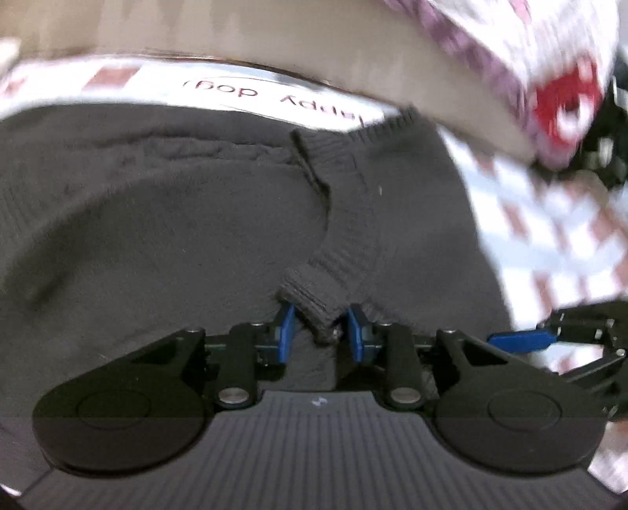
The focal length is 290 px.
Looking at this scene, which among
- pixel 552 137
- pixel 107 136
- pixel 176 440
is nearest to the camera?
pixel 176 440

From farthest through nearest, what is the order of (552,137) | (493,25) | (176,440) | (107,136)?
(552,137)
(493,25)
(107,136)
(176,440)

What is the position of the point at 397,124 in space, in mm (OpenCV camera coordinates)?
(72, -105, 244)

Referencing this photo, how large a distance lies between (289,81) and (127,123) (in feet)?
0.83

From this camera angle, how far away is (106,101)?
24.1 centimetres

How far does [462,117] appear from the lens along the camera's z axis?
18.11 inches

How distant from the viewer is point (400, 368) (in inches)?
2.71

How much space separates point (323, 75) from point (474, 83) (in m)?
0.26

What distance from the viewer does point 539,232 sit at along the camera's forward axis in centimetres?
43.2

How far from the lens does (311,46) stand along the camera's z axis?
360 mm

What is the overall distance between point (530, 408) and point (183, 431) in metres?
0.07

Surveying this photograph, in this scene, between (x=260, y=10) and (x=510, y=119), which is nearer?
(x=260, y=10)

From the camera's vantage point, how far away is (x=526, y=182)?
544mm

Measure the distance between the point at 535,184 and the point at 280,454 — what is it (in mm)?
775

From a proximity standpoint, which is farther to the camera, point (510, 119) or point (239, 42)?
point (510, 119)

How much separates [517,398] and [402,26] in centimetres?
45.5

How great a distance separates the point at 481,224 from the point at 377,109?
0.787 feet

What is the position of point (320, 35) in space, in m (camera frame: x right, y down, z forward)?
(0.005, -0.294, 0.345)

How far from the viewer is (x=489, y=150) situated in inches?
20.52

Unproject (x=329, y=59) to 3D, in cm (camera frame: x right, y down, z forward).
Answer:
(1.8, -27.1, 37.8)

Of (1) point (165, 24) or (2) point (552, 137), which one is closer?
(1) point (165, 24)

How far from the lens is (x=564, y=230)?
1.656 feet

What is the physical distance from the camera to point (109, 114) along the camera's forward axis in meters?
0.22
